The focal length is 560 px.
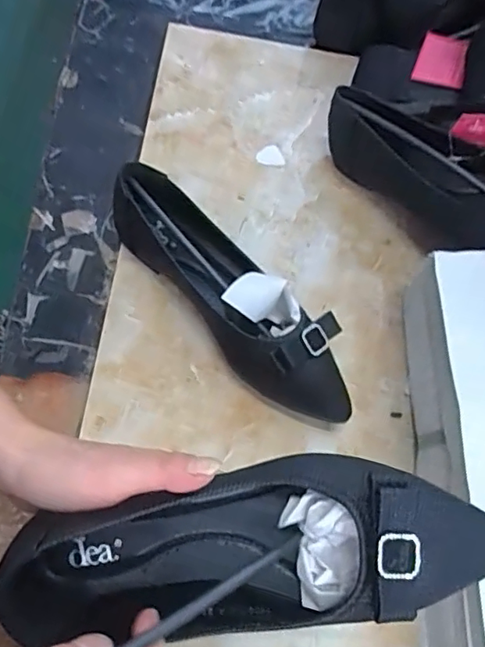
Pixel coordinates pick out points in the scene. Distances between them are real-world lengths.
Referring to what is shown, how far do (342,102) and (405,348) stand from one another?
0.228m

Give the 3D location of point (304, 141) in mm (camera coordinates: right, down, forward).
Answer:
(62, -181, 592)

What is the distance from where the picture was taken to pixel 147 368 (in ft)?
1.441

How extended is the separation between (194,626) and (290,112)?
50.5cm

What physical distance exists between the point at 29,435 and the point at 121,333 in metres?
0.173

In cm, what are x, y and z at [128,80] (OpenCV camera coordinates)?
(-11.9, -25.0, 60.6)

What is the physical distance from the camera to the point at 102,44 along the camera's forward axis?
62.8 cm

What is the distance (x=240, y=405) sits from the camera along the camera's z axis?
1.439ft

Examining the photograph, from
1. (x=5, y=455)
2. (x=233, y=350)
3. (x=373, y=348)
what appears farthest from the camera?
(x=373, y=348)

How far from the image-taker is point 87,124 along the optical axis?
22.74 inches

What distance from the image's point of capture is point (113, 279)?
47.6 cm

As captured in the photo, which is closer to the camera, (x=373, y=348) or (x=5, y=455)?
(x=5, y=455)

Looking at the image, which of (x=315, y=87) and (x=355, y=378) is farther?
(x=315, y=87)

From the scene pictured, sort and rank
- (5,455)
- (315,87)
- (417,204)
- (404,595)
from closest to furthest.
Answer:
(404,595) < (5,455) < (417,204) < (315,87)

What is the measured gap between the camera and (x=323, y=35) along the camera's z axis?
65.1cm

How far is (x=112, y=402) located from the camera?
0.421 m

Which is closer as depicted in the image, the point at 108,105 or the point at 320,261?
the point at 320,261

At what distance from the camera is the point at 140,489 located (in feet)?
0.849

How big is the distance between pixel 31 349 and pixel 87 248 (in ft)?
0.351

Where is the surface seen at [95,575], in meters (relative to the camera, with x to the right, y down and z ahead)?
(-0.081, 0.140, 0.293)

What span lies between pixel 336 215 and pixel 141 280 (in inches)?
7.70

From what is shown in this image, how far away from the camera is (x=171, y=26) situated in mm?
626

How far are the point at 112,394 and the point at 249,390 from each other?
0.355 ft
